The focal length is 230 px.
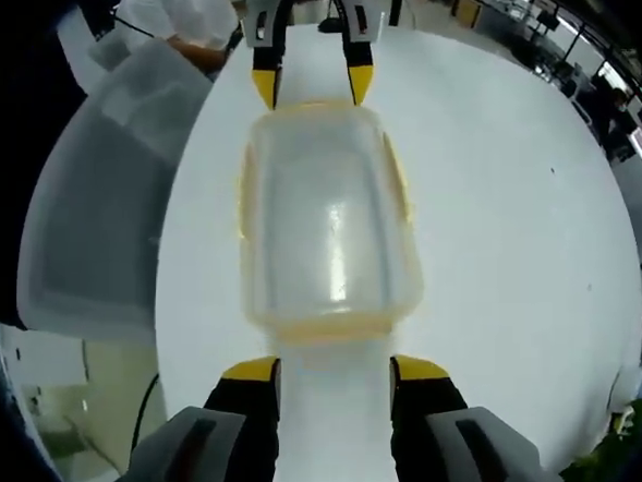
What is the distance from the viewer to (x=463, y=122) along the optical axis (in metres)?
0.259

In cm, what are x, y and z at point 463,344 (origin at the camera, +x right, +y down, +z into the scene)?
(13.4, 9.7, 17.2)

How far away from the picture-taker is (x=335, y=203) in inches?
8.75

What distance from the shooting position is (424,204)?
0.218 metres

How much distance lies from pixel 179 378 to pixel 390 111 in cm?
40.5

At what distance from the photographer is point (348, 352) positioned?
179 mm

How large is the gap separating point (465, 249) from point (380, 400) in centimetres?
16.8

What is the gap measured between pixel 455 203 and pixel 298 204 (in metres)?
0.167

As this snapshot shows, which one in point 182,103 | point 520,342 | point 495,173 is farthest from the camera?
point 182,103

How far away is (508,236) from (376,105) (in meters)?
0.237

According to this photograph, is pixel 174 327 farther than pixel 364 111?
No

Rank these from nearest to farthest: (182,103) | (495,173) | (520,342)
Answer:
(520,342), (495,173), (182,103)

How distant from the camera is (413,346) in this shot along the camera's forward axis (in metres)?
0.176

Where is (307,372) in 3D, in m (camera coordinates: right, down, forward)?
(-0.012, 0.112, 0.175)

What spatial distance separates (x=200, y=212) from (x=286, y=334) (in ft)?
0.522

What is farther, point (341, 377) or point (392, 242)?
point (392, 242)

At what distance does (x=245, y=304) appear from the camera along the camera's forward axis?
196 mm

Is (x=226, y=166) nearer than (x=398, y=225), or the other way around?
(x=398, y=225)

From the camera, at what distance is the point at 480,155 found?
239 mm

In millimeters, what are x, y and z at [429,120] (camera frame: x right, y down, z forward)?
(146, -167, 259)

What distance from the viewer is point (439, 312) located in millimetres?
184

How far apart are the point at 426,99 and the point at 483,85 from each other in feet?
0.663

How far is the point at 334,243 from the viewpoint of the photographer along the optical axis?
0.209m
